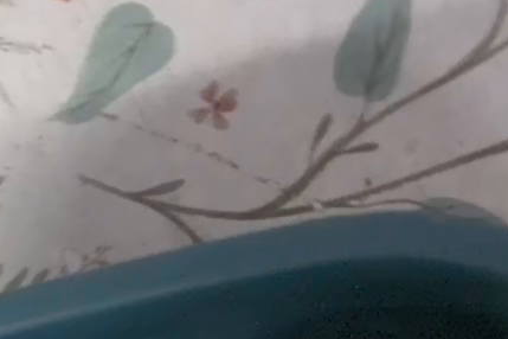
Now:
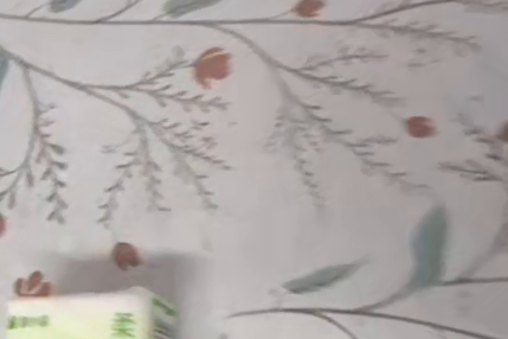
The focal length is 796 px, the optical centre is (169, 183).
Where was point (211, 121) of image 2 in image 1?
out of view
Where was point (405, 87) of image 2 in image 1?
out of view
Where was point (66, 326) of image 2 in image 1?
out of view
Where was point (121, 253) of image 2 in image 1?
out of view
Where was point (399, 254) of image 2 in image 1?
out of view
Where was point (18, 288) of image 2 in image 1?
out of view
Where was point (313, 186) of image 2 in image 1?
out of view
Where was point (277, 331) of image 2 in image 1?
out of view
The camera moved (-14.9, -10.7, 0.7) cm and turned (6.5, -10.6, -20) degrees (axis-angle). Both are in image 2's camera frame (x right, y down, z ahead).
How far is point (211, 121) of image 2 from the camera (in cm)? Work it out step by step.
Match in image 1: out of view, so can't triangulate
Depth by eye: about 29.8 cm
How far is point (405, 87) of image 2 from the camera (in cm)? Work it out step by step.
Match in image 1: out of view, so can't triangulate
Depth by eye: about 27.7 cm
